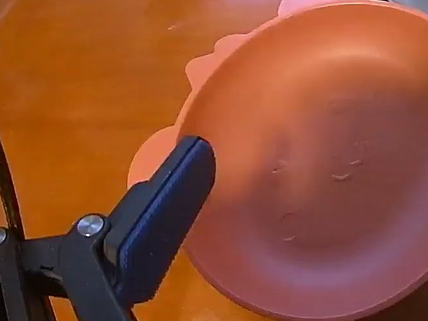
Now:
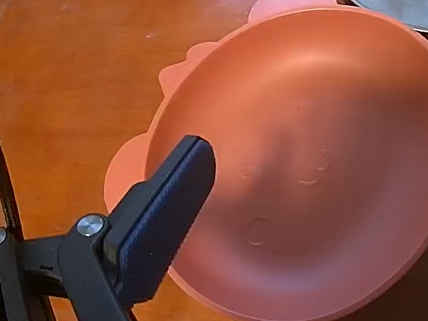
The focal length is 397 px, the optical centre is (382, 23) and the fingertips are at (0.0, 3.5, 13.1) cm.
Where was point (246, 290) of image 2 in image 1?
[279, 287]
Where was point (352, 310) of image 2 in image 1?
[389, 304]
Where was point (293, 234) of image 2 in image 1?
[325, 229]
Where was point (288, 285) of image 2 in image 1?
[321, 281]
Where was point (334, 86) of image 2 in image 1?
[367, 79]
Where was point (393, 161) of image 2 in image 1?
[427, 154]
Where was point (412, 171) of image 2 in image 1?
out of view
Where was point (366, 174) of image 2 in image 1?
[400, 167]
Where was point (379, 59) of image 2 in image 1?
[412, 53]
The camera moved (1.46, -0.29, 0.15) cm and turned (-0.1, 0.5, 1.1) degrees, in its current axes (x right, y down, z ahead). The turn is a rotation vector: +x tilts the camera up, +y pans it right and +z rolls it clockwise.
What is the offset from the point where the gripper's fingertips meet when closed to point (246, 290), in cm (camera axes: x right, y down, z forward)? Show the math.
In image 1: (279, 287)
Lens distortion: too large to triangulate
Estimated depth ≈ 12.5 cm
Right of the camera ≈ -5.4 cm
Down from the camera ≈ 10.6 cm
From the fingertips = (right, down, depth) − fingertips = (-5.4, 10.6, 12.5) − (0.0, 3.5, 13.1) = (-5.4, 7.1, -0.6) cm
Between the fingers? no
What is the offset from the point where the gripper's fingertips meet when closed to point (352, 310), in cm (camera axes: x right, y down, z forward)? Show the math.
In image 1: (389, 304)
Lens distortion: too large to triangulate
Estimated depth ≈ 11.6 cm
Right of the camera ≈ -1.1 cm
Down from the camera ≈ 10.4 cm
From the fingertips = (right, down, depth) − fingertips = (-1.1, 10.4, 11.6) − (0.0, 3.5, 13.1) = (-1.1, 6.9, -1.5) cm
Between the fingers? no
